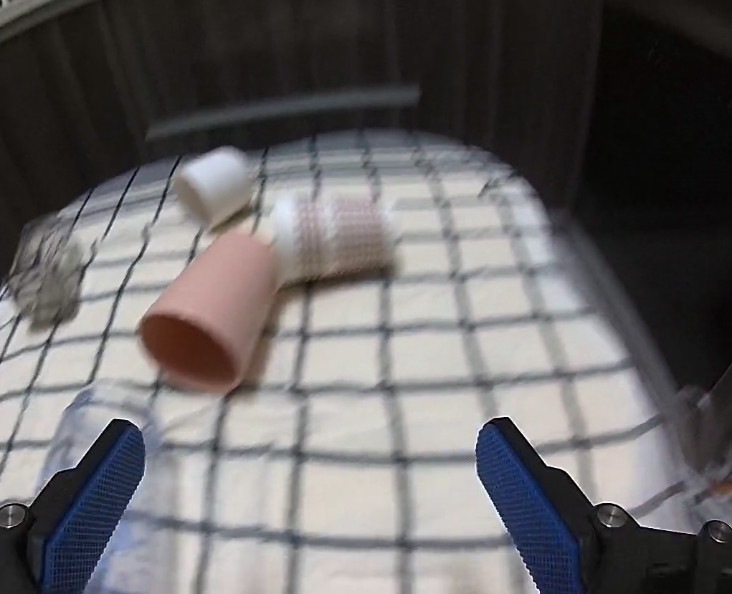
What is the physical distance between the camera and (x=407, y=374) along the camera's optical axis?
28.4cm

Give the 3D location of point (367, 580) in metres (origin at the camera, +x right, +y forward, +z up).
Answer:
(0.005, 0.190, -0.141)

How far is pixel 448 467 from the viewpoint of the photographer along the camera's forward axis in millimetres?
235

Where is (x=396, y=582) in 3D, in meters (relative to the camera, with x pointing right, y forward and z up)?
(0.019, 0.188, -0.142)

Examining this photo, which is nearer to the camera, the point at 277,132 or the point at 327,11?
the point at 327,11

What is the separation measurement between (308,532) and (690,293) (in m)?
0.731

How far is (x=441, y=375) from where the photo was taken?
282 mm

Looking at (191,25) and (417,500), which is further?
(191,25)

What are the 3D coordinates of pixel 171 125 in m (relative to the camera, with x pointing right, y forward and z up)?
(-0.399, 0.818, 0.365)

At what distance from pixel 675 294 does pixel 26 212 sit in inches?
56.35

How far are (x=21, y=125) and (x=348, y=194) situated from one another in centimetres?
86.4

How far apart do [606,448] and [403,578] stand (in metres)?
0.144

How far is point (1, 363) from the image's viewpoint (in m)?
0.293

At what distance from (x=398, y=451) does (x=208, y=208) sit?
0.272 meters

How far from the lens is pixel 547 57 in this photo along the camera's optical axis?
77.8cm

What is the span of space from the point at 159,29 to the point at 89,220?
0.477 m

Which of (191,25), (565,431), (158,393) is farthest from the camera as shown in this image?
(191,25)

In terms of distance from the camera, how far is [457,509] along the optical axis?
21.6 centimetres

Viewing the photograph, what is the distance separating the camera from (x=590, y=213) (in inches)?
37.34

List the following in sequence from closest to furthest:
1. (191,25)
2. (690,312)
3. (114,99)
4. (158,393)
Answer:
(158,393) < (690,312) < (191,25) < (114,99)

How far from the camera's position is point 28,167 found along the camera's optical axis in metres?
0.806

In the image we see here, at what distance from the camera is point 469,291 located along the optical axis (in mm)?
336

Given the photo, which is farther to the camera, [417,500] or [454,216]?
[454,216]
